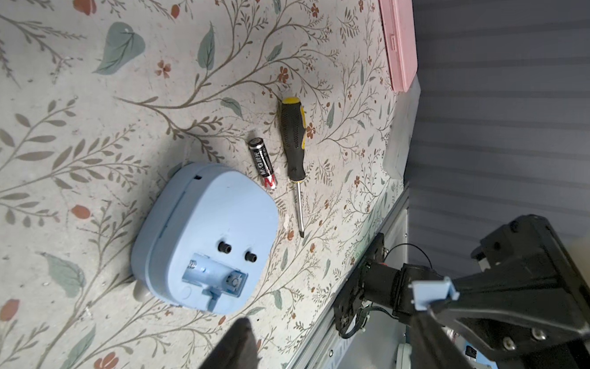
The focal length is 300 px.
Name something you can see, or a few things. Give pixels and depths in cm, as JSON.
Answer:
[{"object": "battery", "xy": [263, 164], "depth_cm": 27.5}, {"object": "screwdriver", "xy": [292, 141], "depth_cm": 29.4}, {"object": "alarm", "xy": [205, 237], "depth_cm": 19.9}, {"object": "table", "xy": [43, 154], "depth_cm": 16.2}]

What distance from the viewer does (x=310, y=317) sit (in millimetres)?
408

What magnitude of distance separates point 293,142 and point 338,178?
5.67 inches

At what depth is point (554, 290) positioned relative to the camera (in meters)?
0.14

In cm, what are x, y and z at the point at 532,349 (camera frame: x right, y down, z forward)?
(13.7, 8.9, 16.2)

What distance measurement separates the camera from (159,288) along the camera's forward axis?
7.49 inches

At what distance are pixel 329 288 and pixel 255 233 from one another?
9.66 inches

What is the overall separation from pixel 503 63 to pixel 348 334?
553mm

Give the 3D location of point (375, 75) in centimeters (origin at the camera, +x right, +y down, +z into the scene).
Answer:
(13.6, -17.1, 47.5)

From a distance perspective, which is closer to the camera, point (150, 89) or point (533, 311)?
point (533, 311)

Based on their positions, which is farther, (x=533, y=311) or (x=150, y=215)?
(x=150, y=215)

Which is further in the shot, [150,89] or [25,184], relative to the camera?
[150,89]

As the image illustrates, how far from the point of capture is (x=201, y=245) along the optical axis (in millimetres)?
199

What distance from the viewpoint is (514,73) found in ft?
1.71

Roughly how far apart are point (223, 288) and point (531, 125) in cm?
63.4

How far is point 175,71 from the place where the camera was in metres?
0.21

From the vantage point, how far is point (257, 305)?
315 millimetres

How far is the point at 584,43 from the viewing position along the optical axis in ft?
1.46
